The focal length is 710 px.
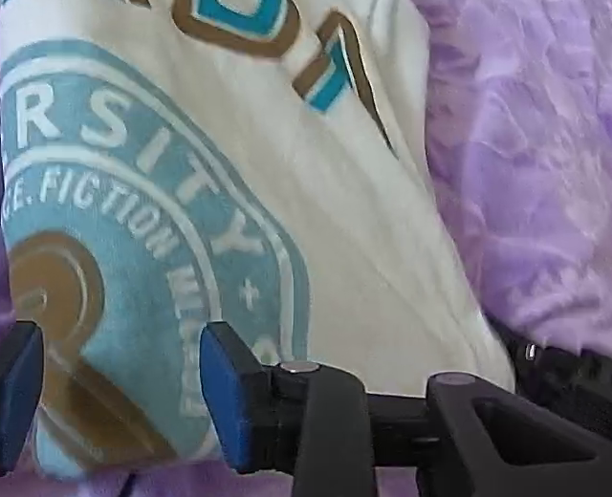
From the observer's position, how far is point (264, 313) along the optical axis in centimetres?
22.1

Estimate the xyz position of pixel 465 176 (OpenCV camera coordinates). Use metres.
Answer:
(0.097, -0.041, 0.424)

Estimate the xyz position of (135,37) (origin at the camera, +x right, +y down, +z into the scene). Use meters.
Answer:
(-0.055, -0.069, 0.222)

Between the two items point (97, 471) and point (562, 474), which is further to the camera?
point (97, 471)

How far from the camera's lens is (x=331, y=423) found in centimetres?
9.1

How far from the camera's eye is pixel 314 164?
0.919 feet

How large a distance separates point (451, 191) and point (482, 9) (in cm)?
17.9

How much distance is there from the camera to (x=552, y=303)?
1.297 feet

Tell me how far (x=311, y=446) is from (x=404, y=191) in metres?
0.240

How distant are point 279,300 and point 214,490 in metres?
0.065

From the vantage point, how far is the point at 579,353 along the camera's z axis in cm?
30.8

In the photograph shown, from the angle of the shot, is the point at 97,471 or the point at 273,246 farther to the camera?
the point at 273,246

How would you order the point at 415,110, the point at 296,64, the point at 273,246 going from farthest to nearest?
the point at 415,110, the point at 296,64, the point at 273,246

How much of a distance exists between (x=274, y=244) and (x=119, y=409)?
0.081 m

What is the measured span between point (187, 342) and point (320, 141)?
123mm

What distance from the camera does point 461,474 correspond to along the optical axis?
0.272 ft

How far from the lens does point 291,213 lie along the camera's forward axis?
0.254 meters

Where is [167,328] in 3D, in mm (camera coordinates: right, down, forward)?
(-37, 22, 191)

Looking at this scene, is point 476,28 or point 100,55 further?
point 476,28

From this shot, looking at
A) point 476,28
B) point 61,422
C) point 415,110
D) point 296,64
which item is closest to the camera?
point 61,422

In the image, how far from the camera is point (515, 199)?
0.431 metres

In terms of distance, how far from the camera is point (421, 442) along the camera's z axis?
0.322 ft

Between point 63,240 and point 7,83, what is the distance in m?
0.058
